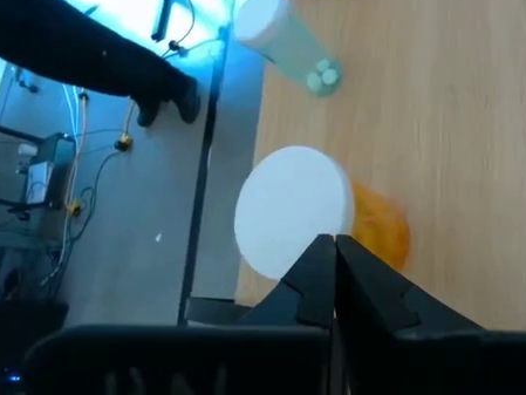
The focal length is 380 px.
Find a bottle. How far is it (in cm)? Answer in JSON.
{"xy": [271, 31], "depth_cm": 17.7}
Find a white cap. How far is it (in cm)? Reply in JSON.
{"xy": [294, 203], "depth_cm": 12.9}
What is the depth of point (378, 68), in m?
0.199
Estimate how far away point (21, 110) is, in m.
3.622
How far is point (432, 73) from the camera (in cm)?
18.0
